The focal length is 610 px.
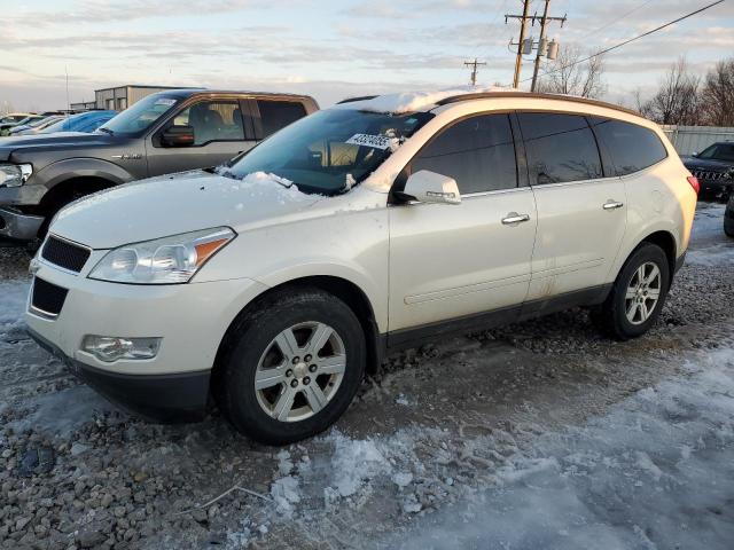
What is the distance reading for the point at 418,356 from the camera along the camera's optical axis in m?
4.31

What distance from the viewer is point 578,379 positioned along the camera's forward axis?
406 cm

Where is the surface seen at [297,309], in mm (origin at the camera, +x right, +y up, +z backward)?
(-331, -167, -2902)

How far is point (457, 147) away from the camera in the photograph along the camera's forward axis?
3.57 meters

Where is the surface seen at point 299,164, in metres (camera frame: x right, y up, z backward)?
(-0.41, 0.68, -3.71)

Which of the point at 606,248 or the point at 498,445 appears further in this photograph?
the point at 606,248

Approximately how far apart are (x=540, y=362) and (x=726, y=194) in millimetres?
12937

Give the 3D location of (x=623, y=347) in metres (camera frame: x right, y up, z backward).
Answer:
(1.96, -0.56, -4.67)

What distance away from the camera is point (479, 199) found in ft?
11.7

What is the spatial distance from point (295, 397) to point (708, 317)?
4.14 metres

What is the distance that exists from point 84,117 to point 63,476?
11406mm

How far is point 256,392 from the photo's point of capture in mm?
2896

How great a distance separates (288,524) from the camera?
256cm

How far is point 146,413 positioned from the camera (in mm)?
2775

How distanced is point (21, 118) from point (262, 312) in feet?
121

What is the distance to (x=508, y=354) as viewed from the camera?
442 centimetres

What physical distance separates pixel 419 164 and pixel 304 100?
456 cm

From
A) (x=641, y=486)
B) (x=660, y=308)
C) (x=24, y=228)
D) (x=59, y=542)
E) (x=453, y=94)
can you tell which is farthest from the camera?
(x=24, y=228)

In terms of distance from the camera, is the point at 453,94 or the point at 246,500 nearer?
the point at 246,500

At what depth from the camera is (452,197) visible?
10.2ft

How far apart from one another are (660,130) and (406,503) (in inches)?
146

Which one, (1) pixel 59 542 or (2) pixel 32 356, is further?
(2) pixel 32 356

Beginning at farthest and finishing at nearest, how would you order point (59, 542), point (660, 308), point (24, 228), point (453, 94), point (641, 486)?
1. point (24, 228)
2. point (660, 308)
3. point (453, 94)
4. point (641, 486)
5. point (59, 542)
